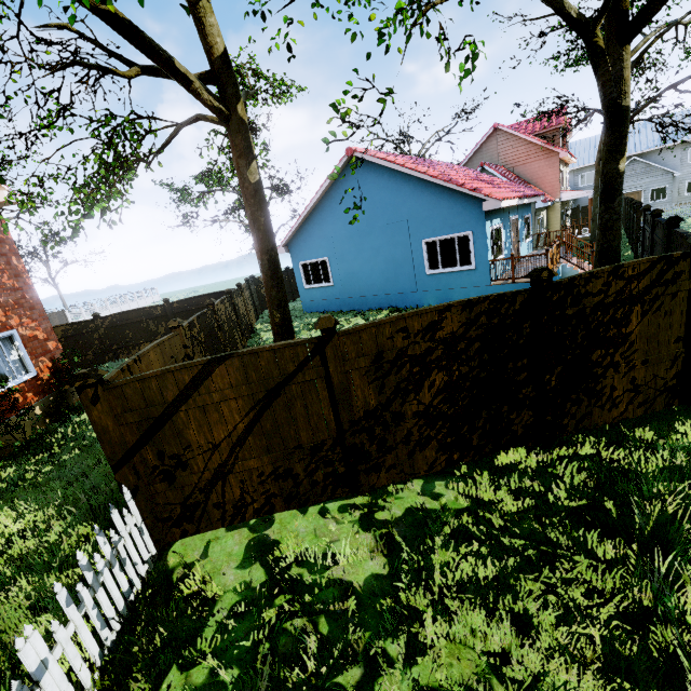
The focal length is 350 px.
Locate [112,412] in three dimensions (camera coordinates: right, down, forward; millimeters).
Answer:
(-2781, 806, 4129)

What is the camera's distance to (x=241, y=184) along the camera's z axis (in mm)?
6676

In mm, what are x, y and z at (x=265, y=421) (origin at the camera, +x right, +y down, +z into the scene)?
(-1039, 983, 4461)

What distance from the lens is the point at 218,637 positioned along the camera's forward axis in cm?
326

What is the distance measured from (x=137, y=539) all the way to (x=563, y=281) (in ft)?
20.6

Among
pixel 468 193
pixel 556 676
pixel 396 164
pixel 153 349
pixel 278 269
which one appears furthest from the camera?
pixel 396 164

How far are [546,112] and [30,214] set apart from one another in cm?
2733

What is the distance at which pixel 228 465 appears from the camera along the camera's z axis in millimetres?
4531

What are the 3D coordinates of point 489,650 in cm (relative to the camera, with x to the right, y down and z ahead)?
(121, 255, 289)

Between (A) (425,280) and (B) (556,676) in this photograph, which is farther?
(A) (425,280)

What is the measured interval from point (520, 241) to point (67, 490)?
19.7 meters

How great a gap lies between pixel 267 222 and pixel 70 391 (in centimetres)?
960

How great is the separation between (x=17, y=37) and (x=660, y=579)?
14693mm

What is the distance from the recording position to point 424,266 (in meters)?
14.4

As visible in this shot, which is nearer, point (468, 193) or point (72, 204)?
point (72, 204)

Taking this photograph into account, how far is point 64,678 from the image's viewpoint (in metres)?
2.80

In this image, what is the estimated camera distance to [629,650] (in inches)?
102

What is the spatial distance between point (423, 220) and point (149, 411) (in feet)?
41.0

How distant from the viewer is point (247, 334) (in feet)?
51.0

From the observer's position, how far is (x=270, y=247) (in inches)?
277

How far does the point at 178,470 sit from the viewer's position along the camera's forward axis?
14.6 feet

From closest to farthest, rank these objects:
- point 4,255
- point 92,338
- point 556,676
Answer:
point 556,676 → point 4,255 → point 92,338

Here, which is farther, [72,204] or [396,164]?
[396,164]
